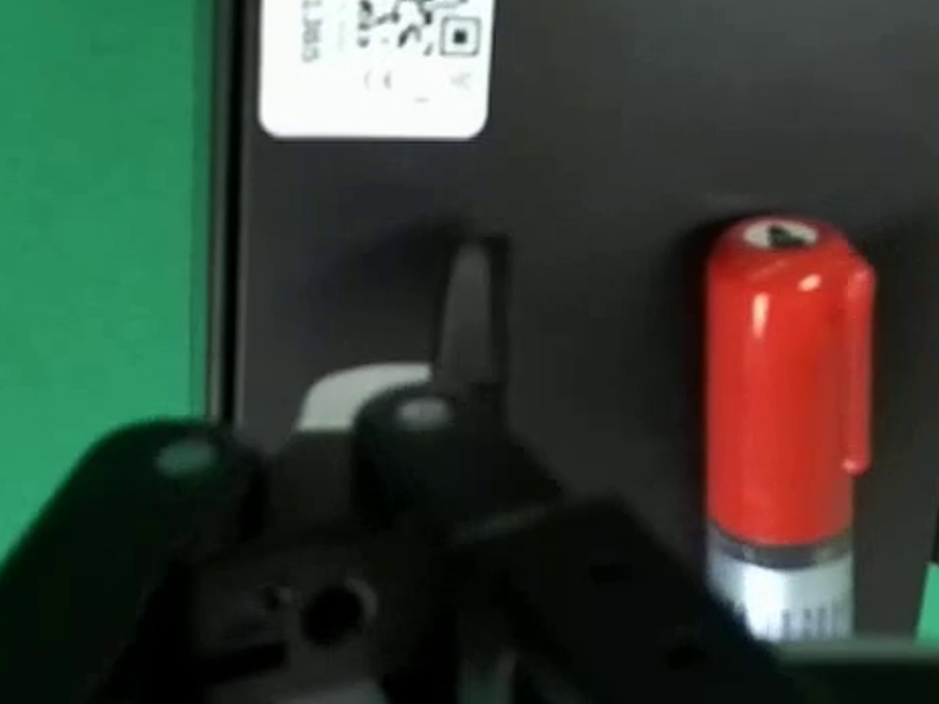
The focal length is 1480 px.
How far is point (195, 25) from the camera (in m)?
0.228
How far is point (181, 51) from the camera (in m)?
0.236
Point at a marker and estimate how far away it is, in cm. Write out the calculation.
Pixel: (790, 278)
Edge pixels: (706, 426), (868, 429)
Size in the image = √((868 - 706)² + (429 - 426)²) = 162 px
Real size ≈ 2.0 cm
Depth = focal length · real size / size in the image = 1480 · 2.0 / 162 = 18.3 cm
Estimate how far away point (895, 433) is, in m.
0.196
